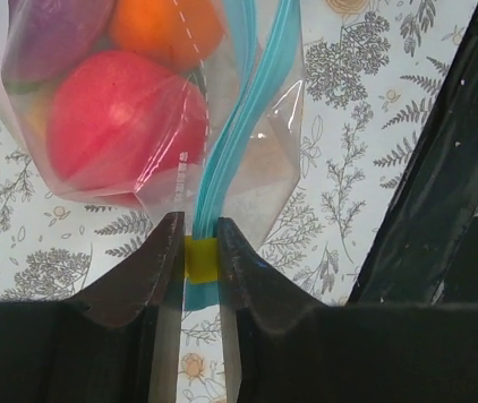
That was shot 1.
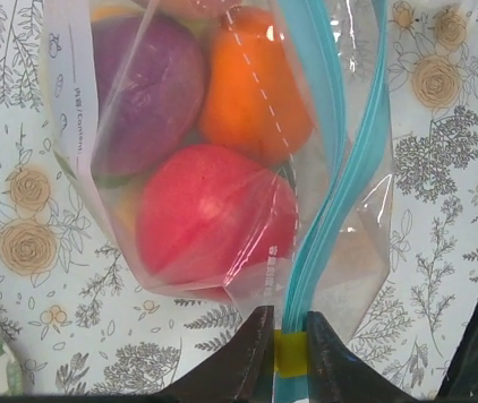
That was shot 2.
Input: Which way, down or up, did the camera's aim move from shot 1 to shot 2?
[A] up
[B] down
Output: [A]
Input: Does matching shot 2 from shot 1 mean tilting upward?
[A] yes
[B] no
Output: [A]
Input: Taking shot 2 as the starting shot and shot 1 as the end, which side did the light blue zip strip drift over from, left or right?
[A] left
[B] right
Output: [B]
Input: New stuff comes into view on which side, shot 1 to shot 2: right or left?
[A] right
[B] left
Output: [B]
